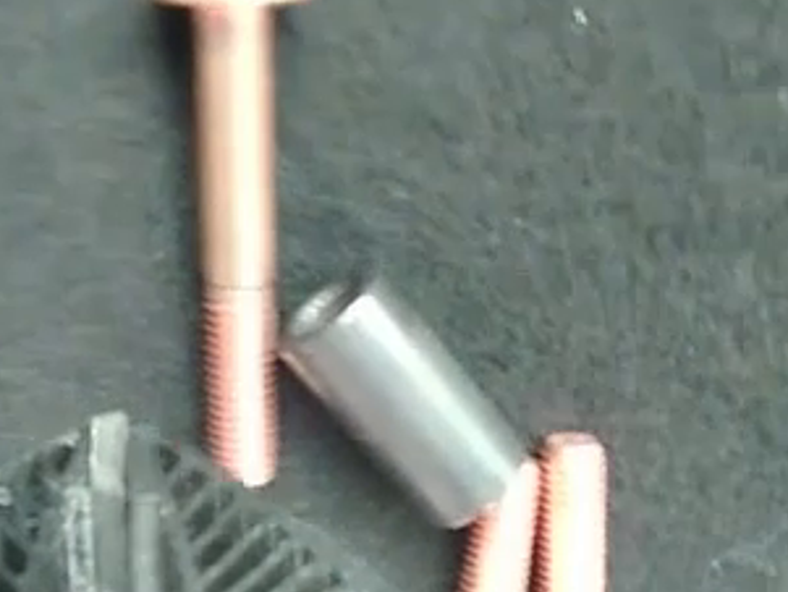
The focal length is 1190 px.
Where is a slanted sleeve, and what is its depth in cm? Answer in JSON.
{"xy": [404, 399], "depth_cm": 15.0}
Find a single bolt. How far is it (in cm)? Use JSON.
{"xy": [231, 184], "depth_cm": 14.8}
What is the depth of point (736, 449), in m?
0.168
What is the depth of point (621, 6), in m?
0.155
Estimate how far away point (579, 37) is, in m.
0.155
